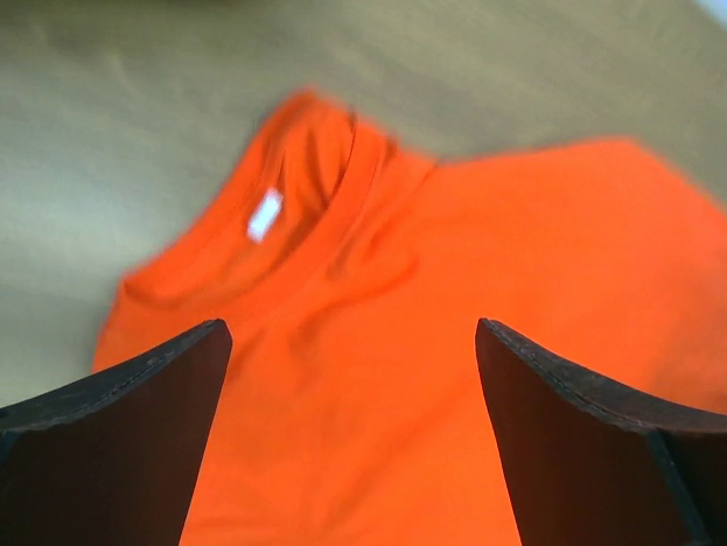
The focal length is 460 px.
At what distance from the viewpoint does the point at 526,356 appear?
4.22 inches

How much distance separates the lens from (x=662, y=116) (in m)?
0.434

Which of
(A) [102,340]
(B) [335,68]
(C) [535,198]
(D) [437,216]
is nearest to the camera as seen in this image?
(A) [102,340]

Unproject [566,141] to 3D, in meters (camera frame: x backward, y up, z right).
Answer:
(-0.382, 0.111, 0.172)

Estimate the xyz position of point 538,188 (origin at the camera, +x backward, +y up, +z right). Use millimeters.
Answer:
(-370, 69, 143)

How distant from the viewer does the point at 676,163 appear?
443mm

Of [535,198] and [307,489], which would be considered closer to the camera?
[307,489]

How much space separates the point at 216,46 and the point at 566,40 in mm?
289

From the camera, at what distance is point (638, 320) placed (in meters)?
0.421

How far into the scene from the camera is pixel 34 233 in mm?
236

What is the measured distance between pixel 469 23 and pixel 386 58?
80mm

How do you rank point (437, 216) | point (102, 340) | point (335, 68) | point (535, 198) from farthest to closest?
point (535, 198) → point (437, 216) → point (335, 68) → point (102, 340)

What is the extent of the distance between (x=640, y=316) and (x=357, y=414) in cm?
29.4

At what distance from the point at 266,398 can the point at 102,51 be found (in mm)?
215

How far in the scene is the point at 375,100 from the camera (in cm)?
31.1

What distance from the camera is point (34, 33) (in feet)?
0.772

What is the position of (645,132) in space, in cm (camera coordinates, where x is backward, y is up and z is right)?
(-42.4, 13.2, 26.6)

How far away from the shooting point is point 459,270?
0.337 metres

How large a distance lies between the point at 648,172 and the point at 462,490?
0.336 meters

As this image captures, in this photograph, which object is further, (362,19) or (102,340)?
(362,19)

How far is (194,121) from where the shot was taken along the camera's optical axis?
10.46 inches

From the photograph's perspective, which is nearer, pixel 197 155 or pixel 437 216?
pixel 197 155

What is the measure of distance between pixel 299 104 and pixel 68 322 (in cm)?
18.3
